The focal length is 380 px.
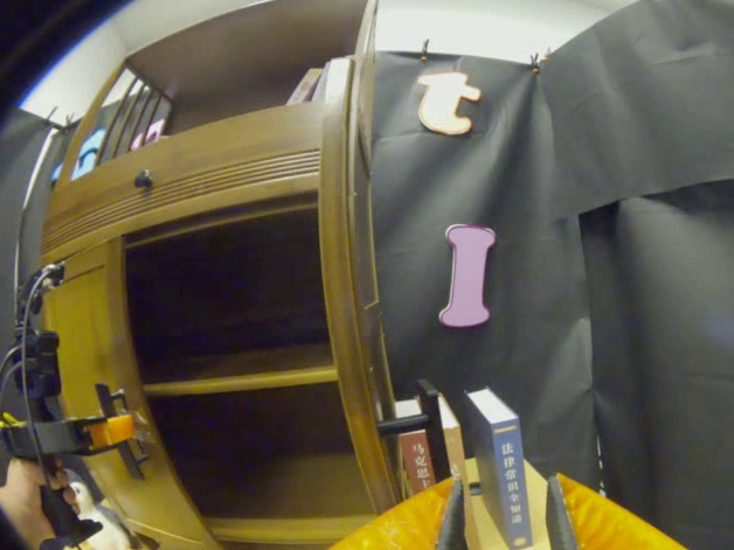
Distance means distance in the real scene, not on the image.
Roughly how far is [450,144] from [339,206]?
41.53 inches

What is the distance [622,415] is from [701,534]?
465mm

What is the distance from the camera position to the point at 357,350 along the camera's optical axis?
0.147 metres

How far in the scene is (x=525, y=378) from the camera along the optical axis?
1042mm

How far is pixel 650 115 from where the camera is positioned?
0.571 m

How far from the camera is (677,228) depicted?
53.2cm

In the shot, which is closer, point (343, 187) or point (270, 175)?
point (343, 187)

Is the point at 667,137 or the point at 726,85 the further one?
the point at 667,137

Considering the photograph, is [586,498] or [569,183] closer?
[586,498]

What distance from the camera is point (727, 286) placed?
0.419 meters

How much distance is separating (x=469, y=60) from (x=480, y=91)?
0.198 metres

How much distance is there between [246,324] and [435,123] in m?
0.823

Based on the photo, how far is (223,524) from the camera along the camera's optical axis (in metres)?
0.507

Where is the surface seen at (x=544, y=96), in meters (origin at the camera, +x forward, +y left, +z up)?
(1.123, -0.556, 0.775)

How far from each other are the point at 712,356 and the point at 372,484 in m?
0.675

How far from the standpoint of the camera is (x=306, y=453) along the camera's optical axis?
0.808 metres

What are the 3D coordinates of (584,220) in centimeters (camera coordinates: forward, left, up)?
(97.8, -63.2, 21.2)

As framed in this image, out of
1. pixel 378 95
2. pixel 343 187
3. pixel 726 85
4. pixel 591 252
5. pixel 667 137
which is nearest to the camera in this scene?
pixel 343 187

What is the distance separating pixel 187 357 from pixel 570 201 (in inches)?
42.82

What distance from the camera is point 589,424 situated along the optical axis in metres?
0.960

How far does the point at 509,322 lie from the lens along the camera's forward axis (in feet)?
3.466

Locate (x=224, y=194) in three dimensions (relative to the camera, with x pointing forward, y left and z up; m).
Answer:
(0.425, 0.179, 0.113)

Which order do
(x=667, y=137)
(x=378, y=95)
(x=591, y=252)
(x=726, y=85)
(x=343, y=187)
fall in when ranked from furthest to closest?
(x=378, y=95), (x=591, y=252), (x=667, y=137), (x=726, y=85), (x=343, y=187)
